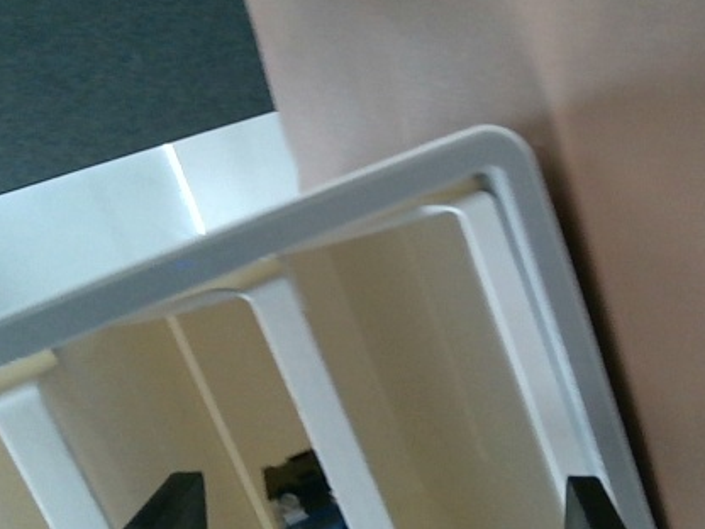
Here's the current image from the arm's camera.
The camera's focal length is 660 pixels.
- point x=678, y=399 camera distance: 18.1 cm
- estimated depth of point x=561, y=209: 20.5 cm
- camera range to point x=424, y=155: 18.6 cm
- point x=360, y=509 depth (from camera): 19.3 cm
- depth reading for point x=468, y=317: 23.1 cm
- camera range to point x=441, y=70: 25.5 cm
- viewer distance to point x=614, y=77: 15.9 cm
